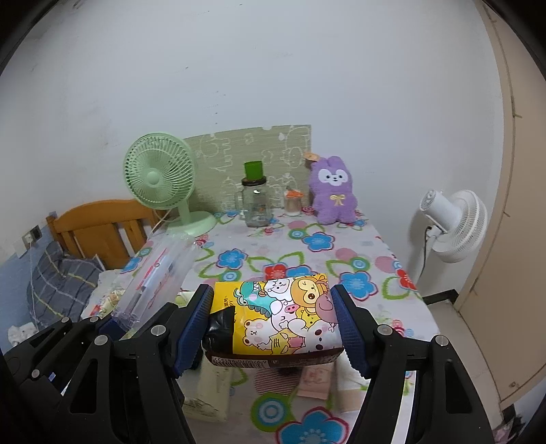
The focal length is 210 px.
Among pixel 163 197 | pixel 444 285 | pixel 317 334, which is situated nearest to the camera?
pixel 317 334

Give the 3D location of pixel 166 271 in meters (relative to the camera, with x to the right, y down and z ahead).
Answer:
(-0.079, 0.028, 0.142)

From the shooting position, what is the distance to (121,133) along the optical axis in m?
0.591

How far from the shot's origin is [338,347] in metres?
0.090

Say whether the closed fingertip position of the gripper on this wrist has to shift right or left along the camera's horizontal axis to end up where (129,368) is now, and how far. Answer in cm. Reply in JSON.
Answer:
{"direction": "left", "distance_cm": 6.0}

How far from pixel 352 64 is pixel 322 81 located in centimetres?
13.0

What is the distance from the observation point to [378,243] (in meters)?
0.494

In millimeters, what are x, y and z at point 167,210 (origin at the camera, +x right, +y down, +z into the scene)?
(-412, -93, 759)

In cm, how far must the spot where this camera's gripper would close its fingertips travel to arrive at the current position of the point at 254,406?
20.0

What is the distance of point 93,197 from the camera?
2.339ft

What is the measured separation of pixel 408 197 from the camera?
70.4 centimetres

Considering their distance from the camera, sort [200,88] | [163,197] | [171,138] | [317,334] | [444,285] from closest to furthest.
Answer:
1. [317,334]
2. [171,138]
3. [163,197]
4. [200,88]
5. [444,285]

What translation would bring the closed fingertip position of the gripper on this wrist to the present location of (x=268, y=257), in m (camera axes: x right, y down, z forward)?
(-0.007, 0.018, 0.359)

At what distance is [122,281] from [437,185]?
1.158 metres

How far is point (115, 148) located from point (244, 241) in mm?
666

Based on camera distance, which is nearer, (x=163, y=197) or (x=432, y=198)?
(x=163, y=197)

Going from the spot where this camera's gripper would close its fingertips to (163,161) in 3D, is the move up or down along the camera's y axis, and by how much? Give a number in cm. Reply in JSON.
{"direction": "up", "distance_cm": 21.6}

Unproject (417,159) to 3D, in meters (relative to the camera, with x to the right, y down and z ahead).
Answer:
(0.559, -0.285, 0.627)

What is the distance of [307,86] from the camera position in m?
0.539

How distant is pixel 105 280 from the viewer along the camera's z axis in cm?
57.6

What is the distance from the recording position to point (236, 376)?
0.797ft

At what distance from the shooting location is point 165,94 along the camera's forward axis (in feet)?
1.769

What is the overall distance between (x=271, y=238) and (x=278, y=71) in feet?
1.725

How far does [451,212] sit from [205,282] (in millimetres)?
796

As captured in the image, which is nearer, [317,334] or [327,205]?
[317,334]

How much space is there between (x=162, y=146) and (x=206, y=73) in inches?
12.68
